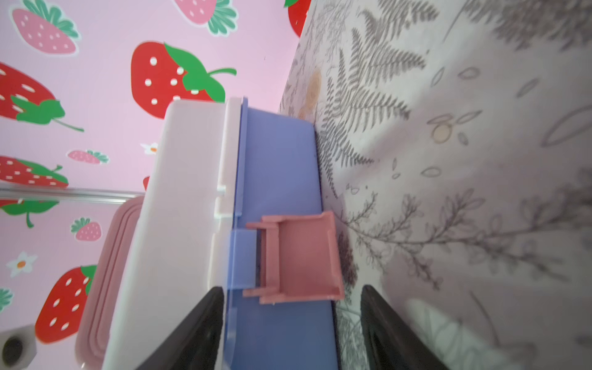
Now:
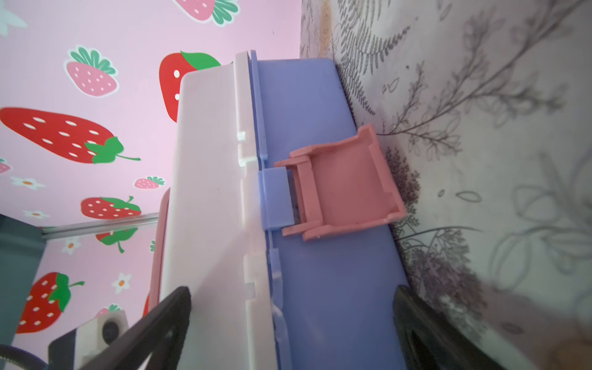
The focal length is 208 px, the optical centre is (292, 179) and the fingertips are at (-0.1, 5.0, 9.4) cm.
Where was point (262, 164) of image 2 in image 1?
[235, 221]
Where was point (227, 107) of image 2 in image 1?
[211, 155]
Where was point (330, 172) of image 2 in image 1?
[293, 240]
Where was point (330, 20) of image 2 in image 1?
[318, 91]
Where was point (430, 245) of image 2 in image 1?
[356, 324]
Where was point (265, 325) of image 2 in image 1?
out of view
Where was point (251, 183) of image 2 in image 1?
[222, 239]
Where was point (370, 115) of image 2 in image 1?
[334, 196]
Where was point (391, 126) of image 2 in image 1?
[347, 218]
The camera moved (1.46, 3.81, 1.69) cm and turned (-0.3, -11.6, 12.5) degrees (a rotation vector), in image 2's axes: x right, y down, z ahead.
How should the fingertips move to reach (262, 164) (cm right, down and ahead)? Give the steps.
In image 1: (235, 221)
Lens distortion: small
Without the rotation = (235, 221) rotated by (0.3, 11.6, -12.5) degrees = (288, 225)
Disparity in y = 225 - 164 = 61 px
Pixels from centre = 225 - 179 = 46 px
Depth = (focal length × move down - pixels from centre × move ahead) / disparity = (208 × 3.81 - 46 × 1.69) / 61 = (792.48 - 77.74) / 61 = 714.74 / 61 = 11.7 cm
Right of the camera = (x - centre x) × depth / focal length = (262 - 292) × 11.7 / 208 = -1.7 cm
Down from the camera = (y - centre y) × depth / focal length = (164 - 179) × 11.7 / 208 = -0.8 cm
From the fingertips = (right, down, depth) - fingertips = (-1.7, -0.8, 11.7) - (-0.1, 5.0, 9.4) = (-1.6, -5.8, 2.3) cm
Between the fingers? no
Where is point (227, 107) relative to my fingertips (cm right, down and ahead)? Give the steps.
In image 1: (211, 155)
Lens distortion: small
Without the rotation = (211, 155) rotated by (0.3, 11.6, -12.5) degrees = (253, 168)
Disparity in y = 168 - 107 = 61 px
Pixels from centre = 168 - 179 = -11 px
Depth = (focal length × move down - pixels from centre × move ahead) / disparity = (208 × 3.81 - (-11) × 1.69) / 61 = (792.48 - (-18.59)) / 61 = 811.07 / 61 = 13.3 cm
Right of the camera ≈ -4.2 cm
Down from the camera ≈ -4.4 cm
From the fingertips = (right, down, depth) - fingertips = (-4.2, -4.4, 13.3) - (-0.1, 5.0, 9.4) = (-4.1, -9.4, 3.9) cm
Between the fingers? no
